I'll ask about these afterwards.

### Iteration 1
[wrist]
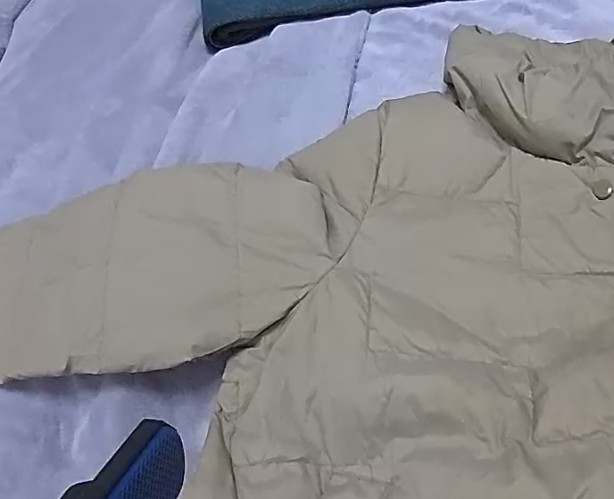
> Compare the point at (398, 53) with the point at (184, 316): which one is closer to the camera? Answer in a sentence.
That would be the point at (184, 316).

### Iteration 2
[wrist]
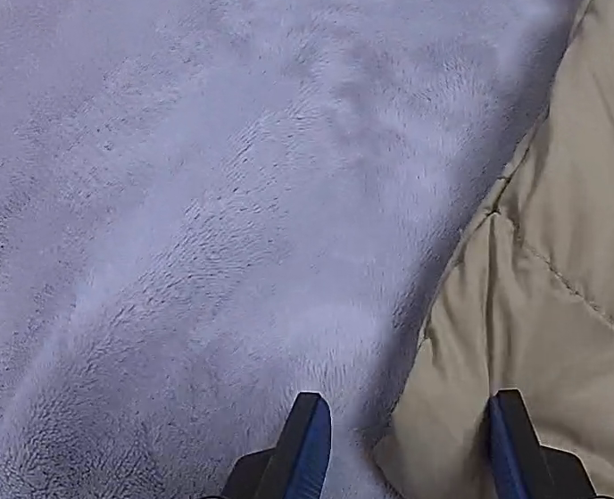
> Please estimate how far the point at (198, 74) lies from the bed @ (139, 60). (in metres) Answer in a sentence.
It comes to 0.021 m.
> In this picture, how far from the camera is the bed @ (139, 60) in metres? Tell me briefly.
About 0.166 m.
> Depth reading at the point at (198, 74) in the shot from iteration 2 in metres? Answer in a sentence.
The camera is 0.168 m from the point at (198, 74) in the shot from iteration 2.
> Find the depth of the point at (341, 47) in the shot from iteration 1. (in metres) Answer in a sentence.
It's roughly 0.534 m from the lens.

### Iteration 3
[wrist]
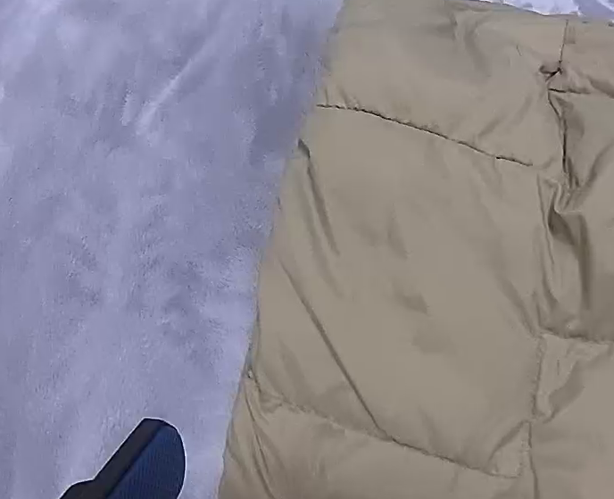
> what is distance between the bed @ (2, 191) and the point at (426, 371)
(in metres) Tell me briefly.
0.245 m or so.
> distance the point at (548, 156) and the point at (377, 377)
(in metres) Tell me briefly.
Roughly 0.106 m in a straight line.
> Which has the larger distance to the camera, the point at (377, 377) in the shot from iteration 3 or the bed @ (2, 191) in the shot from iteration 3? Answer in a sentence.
The bed @ (2, 191) in the shot from iteration 3 is the farther one.

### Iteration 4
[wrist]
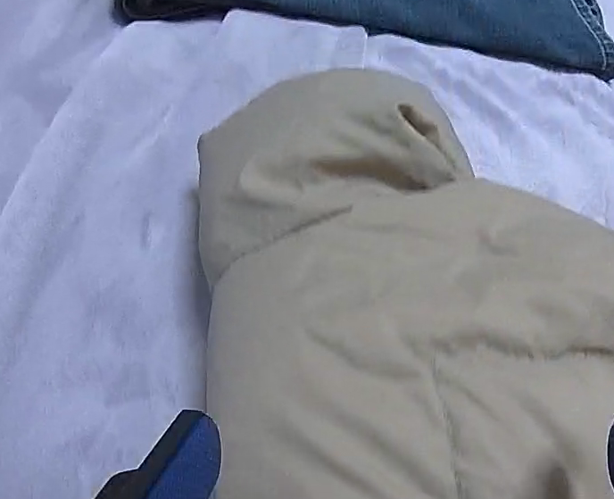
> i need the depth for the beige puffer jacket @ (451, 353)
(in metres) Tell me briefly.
0.153 m from the camera.
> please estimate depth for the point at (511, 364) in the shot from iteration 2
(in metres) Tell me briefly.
0.114 m, roughly.
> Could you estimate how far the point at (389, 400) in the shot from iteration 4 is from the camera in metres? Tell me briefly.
Around 0.148 m.
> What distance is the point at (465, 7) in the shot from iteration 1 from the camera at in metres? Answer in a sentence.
The depth is 0.537 m.
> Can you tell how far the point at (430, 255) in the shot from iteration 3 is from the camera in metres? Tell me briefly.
Approximately 0.197 m.
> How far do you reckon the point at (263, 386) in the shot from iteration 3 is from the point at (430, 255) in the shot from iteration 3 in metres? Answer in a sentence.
I'd say 0.076 m.
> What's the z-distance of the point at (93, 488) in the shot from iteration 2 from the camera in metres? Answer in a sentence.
The depth is 0.129 m.
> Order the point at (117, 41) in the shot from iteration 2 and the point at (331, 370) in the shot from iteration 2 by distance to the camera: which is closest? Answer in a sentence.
It looks like the point at (331, 370) in the shot from iteration 2 is nearer.
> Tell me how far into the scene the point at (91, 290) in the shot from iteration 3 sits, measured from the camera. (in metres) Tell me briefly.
0.261 m or so.
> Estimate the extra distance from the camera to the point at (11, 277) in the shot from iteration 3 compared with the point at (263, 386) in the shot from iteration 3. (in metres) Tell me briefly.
Around 0.068 m deeper.
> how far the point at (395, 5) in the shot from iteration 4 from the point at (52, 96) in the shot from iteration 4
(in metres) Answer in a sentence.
I get 0.253 m.
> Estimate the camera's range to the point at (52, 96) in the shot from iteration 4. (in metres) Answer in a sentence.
I'd estimate 0.277 m.
